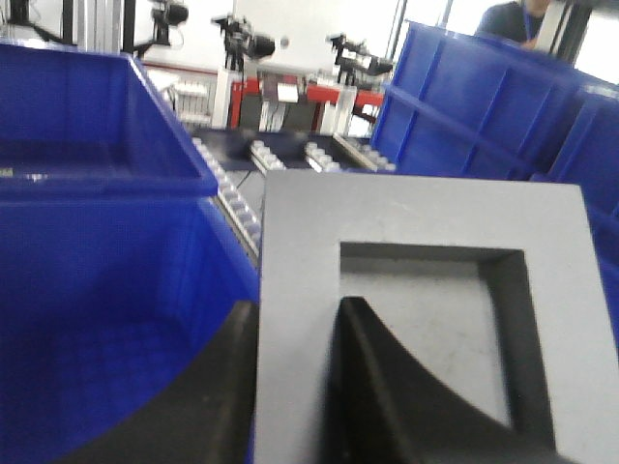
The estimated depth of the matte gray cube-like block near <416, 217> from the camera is 138 mm.
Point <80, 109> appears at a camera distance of 861 mm.
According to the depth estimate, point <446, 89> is 1001 mm from the camera.
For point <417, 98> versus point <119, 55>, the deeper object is point <417, 98>.
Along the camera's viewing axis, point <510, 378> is 137 mm out.
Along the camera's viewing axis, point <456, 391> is 135 mm out.
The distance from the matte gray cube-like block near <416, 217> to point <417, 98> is 1002 mm.
